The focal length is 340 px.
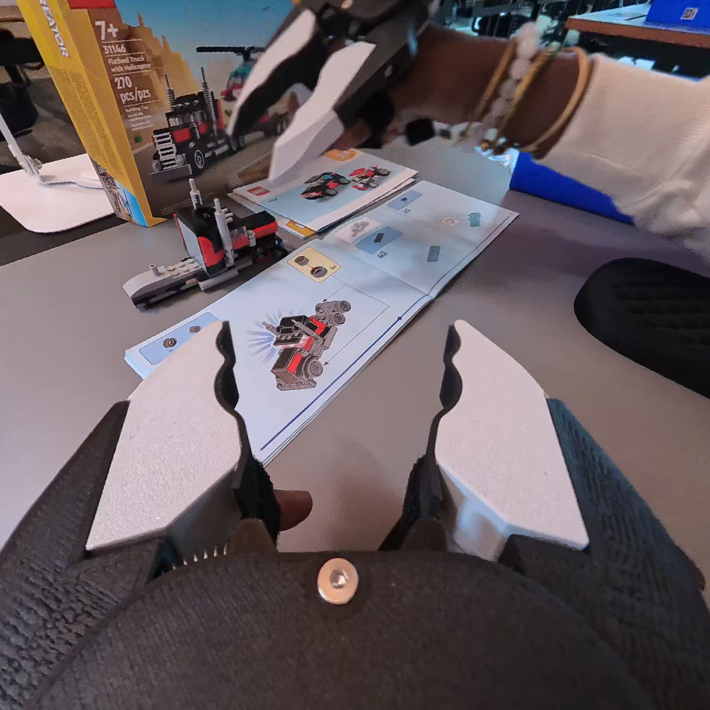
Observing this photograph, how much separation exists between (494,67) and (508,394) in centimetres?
23.6

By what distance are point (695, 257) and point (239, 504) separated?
0.475 m

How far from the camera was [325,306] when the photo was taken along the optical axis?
0.887 ft

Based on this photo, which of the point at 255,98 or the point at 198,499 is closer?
the point at 198,499

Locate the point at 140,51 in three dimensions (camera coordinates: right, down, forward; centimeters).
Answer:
(-16.5, -23.3, 24.9)

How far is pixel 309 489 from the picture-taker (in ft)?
0.591

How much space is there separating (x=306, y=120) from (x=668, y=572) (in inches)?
9.21

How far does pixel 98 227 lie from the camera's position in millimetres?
320

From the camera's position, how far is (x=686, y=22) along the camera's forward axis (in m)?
1.287

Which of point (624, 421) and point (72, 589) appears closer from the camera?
point (72, 589)

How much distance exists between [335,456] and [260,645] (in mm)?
151

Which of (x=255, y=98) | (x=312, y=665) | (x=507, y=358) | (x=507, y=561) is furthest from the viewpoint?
(x=255, y=98)

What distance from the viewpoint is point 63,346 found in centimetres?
22.7

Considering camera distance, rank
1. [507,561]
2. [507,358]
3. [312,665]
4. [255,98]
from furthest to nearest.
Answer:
[255,98], [507,358], [507,561], [312,665]

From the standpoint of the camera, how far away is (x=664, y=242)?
1.208 feet

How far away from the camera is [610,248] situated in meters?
0.355

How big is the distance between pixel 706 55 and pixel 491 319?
68.92 inches

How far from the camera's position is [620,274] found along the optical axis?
293mm

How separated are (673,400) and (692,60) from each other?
1.755 meters

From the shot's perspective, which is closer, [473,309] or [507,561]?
[507,561]

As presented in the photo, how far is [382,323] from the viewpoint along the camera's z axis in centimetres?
26.1

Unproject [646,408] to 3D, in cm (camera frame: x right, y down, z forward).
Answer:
(18.7, 3.4, 23.0)

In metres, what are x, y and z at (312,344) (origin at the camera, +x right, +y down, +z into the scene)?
(-0.031, -0.008, 0.244)
